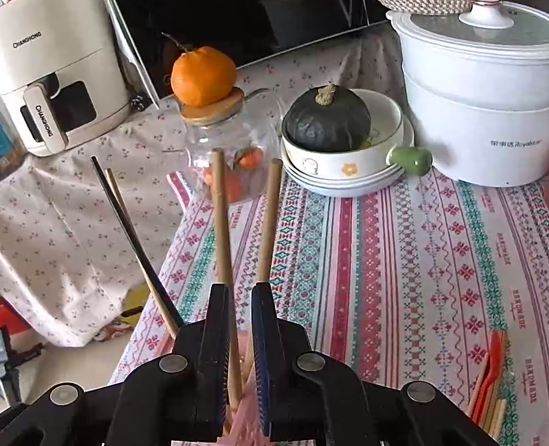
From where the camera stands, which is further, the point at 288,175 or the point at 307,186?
the point at 288,175

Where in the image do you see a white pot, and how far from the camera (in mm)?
[488, 98], 286 mm

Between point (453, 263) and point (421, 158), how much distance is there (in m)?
0.111

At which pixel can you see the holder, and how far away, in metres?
[245,429], 0.186 metres

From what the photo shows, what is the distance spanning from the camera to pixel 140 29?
412 mm

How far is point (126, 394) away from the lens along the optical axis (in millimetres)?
64

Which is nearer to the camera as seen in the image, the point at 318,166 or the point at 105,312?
the point at 318,166

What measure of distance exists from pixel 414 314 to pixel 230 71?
33.3cm

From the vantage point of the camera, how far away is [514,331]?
25.4 centimetres

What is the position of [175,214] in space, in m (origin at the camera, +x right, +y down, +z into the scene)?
(-0.191, -0.015, 0.666)

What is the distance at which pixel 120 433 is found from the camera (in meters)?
0.053

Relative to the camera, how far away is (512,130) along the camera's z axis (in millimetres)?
295

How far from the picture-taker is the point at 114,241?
0.646 m

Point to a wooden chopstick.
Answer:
(222, 225)

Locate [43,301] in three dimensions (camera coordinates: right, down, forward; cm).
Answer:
(-44.9, 16.2, 58.2)

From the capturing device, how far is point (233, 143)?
447 mm

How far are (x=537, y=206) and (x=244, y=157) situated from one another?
390 millimetres

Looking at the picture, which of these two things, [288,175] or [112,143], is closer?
[288,175]

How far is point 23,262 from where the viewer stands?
564 mm

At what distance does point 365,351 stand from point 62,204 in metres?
0.559
